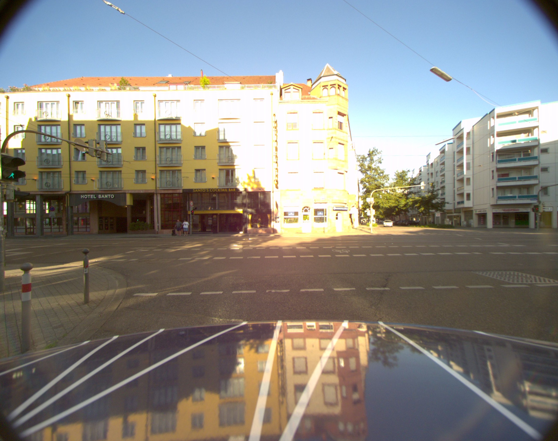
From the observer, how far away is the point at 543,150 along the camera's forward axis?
28.7 metres

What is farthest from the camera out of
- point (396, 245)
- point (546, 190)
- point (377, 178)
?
point (377, 178)

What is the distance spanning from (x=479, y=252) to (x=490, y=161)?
114ft

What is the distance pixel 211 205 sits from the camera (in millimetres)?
23357

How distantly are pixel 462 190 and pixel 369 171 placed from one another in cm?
2302

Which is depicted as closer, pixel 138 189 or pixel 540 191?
pixel 138 189

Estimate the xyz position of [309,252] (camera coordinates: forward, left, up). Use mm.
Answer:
(9506, -1441, -1427)

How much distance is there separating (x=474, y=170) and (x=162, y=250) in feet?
161

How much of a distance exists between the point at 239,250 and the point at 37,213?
33.9m

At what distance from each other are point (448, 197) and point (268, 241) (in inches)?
1891

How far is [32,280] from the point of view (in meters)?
5.58

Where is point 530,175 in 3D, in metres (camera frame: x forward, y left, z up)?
(28.33, -36.24, 6.78)

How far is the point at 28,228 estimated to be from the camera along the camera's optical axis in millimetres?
26076

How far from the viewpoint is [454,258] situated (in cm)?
764

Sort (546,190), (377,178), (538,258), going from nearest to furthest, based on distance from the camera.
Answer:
(538,258) → (546,190) → (377,178)

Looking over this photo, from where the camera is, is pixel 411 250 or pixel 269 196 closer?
pixel 411 250

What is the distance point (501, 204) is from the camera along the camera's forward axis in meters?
30.6

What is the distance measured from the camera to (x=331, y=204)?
907 inches

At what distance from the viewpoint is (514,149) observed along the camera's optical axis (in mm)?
29622

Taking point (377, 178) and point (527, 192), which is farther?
point (377, 178)

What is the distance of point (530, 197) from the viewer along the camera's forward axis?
2845 centimetres

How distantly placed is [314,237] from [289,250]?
26.8 feet

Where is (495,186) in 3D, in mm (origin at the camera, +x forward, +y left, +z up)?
(29853, -32878, 5455)
